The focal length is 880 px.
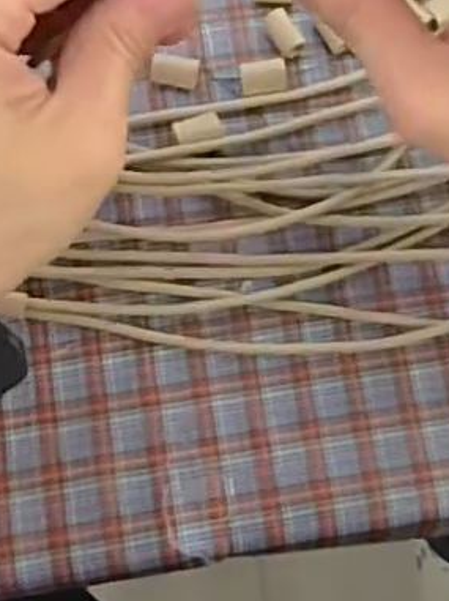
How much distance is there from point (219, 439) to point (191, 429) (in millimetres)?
12

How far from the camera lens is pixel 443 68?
0.798 feet

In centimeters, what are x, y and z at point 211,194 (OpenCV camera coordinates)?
(-0.5, -4.5, 37.3)

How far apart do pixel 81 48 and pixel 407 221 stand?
0.575 ft

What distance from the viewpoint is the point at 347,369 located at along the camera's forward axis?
1.165 feet

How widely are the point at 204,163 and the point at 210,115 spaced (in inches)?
0.89

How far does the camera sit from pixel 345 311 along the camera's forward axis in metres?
0.362

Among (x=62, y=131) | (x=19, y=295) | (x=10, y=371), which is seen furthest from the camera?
(x=19, y=295)

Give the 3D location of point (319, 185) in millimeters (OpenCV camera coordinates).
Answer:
(40, -49, 372)

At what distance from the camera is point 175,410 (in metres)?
0.351

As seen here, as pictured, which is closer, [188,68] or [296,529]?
[296,529]

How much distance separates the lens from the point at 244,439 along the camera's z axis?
34.9cm

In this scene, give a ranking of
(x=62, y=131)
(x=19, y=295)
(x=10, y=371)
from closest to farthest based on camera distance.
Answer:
(x=62, y=131), (x=10, y=371), (x=19, y=295)

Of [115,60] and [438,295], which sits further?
[438,295]

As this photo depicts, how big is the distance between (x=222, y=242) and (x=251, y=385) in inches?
2.44

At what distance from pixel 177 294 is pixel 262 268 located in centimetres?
3.7

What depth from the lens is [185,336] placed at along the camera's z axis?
359mm

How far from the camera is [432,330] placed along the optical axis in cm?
35.9

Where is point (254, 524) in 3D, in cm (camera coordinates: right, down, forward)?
(1.2, 8.6, 33.8)

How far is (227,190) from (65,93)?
13.4 cm

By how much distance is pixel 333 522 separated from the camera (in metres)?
0.339

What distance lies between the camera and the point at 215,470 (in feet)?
1.130

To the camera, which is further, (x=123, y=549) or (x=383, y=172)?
(x=383, y=172)
